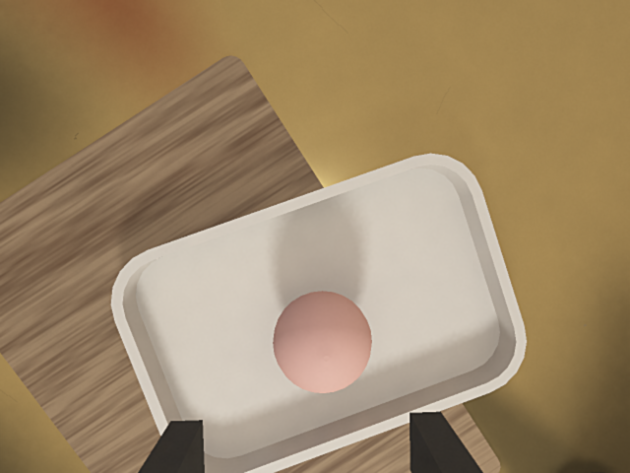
1. Work out how far left or right the tray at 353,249 is from the claw. Answer in cm. Positive means right.
3.7
2. What move in the plane normal to the approach direction makes the tool tip face the ball head-on? Answer in cm. Count right and down as positive.
[1.0, -0.2]
3. Compute the distance along the gripper's forward axis from the finger tips to the ball. Answer in cm.
10.5
4. displacement to the spot at 136,198, fingertip origin, gripper axes
Answer in cm. Use signs: + is right and down and forward.
[-12.3, -9.0, 17.0]
5. wrist camera: gripper needs up or down to point at the tray?
up
6. Is the gripper lined up with the spot at 334,364 to within 1 cm?
No.
7. Can you tell me the distance from the gripper's fingers to the spot at 404,381? Answer in cm.
19.6
